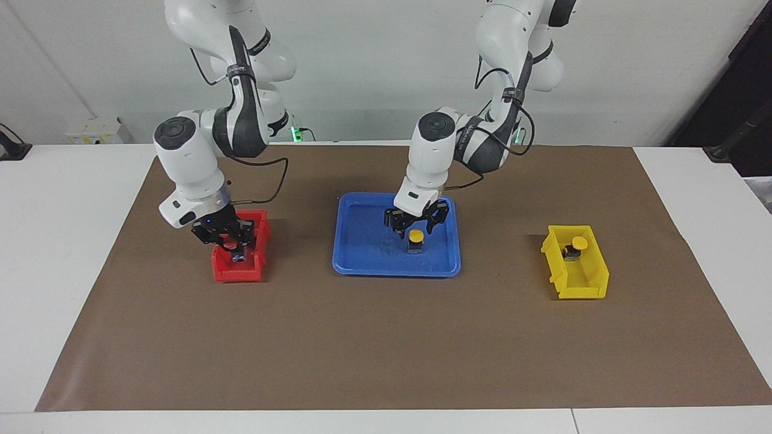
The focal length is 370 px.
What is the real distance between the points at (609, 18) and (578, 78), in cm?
28.3
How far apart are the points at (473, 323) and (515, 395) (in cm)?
17.4
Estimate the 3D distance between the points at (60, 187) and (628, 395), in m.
1.61
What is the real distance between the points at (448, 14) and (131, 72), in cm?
142.6
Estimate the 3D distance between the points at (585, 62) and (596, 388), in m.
1.50
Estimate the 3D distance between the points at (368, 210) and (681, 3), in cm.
158.3
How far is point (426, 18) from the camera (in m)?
1.52
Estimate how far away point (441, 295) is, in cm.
93.9
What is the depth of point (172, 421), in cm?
76.3
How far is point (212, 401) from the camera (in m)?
0.79
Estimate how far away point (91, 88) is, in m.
1.72
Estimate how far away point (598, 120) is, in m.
2.01
